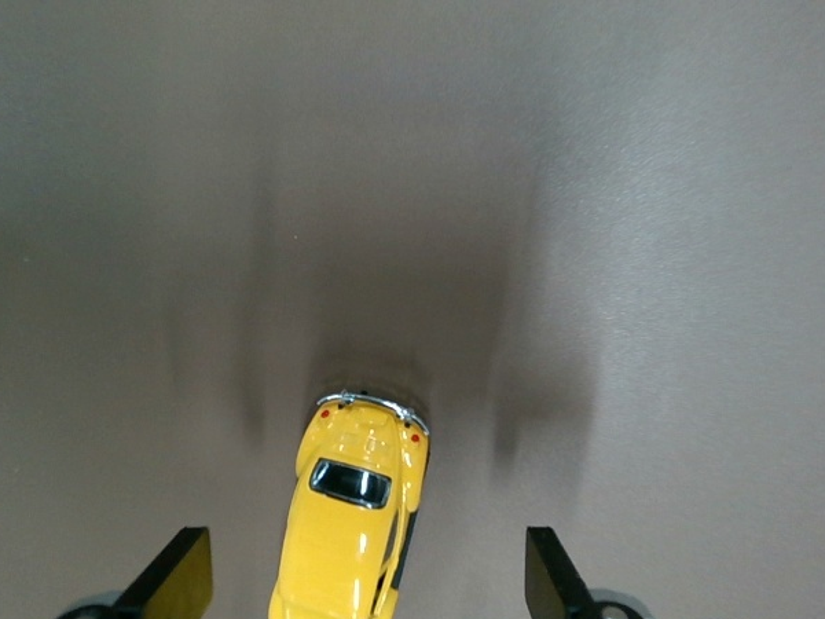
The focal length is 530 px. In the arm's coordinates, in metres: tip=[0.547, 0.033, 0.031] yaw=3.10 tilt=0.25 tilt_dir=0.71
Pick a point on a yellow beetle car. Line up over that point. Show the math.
Yellow beetle car: pixel (363, 453)
Where the gripper would land: (375, 521)
Gap right in the picture ≈ -0.006 m
Gap up in the picture ≈ 0.019 m
Picture right, in the arm's axes = (cos(yaw), sin(yaw)) = (cos(3.10), sin(3.10)) = (-0.999, 0.042)
Picture up, in the arm's axes = (-sin(yaw), cos(yaw)) = (-0.042, -0.999)
Move = gap right · picture right + gap up · picture up = -0.006 · (-0.999, 0.042) + 0.019 · (-0.042, -0.999) = (0.005, -0.019) m
Goal = tip + move = (0.547, 0.033) + (0.005, -0.019) = (0.552, 0.014) m
Distance to move = √(0.005² + (-0.019)²) = 0.01965 m
Lined up before the move (within 0.02 m)? 0.01965 < 0.02, so yes
